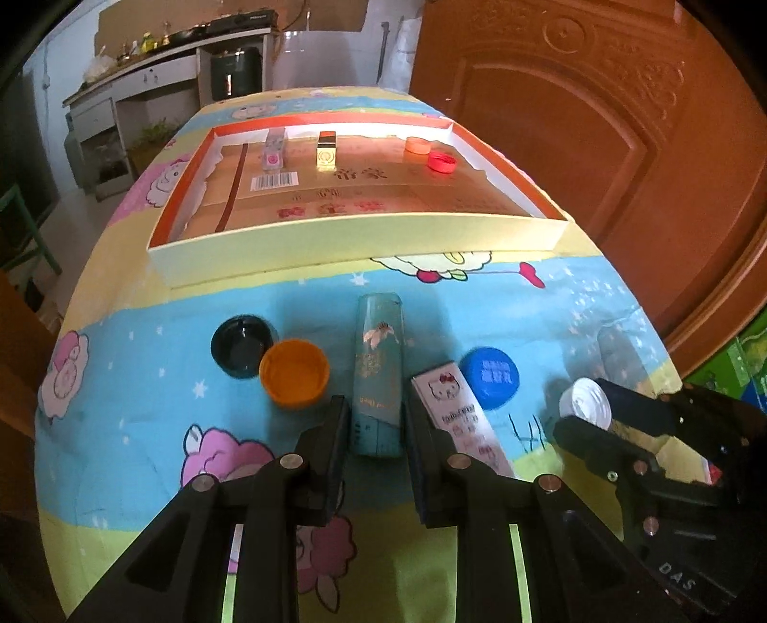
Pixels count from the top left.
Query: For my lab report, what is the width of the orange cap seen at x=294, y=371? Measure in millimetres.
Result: 30 millimetres
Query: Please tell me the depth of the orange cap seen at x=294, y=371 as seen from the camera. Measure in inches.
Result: 5 inches
